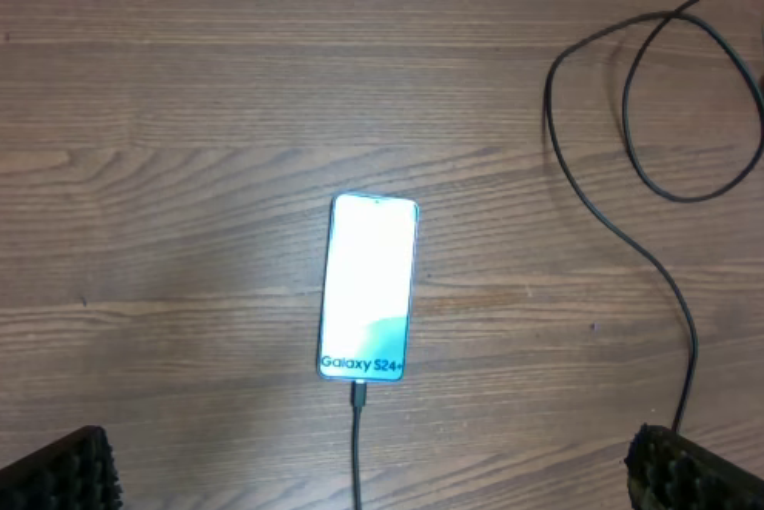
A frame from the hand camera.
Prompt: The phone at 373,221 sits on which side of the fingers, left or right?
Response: right

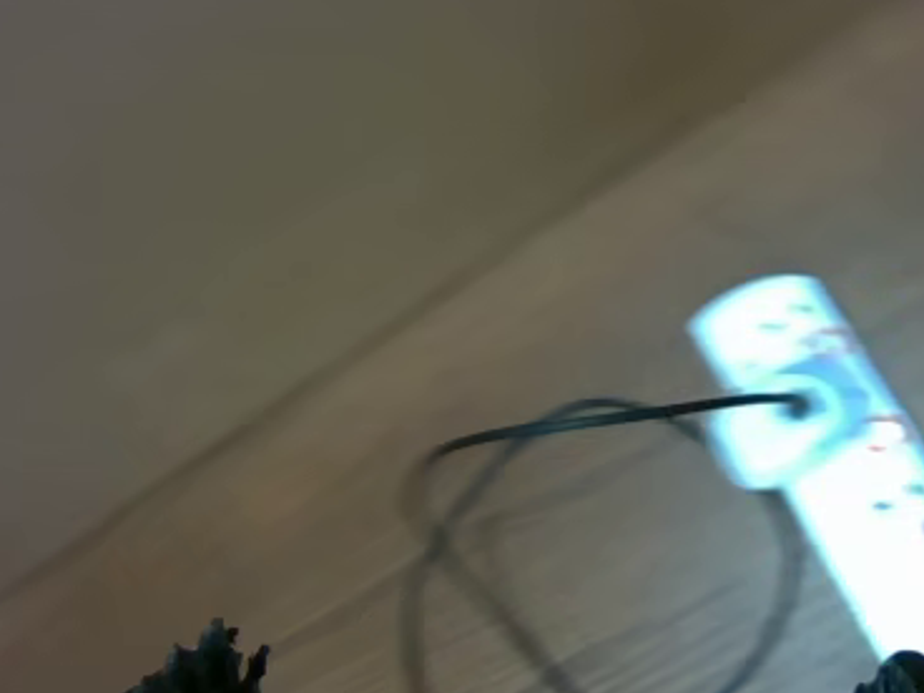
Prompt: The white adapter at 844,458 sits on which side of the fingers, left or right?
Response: right

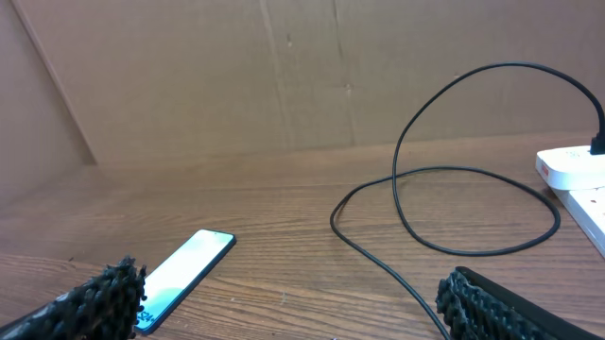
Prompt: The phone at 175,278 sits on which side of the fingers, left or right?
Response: left

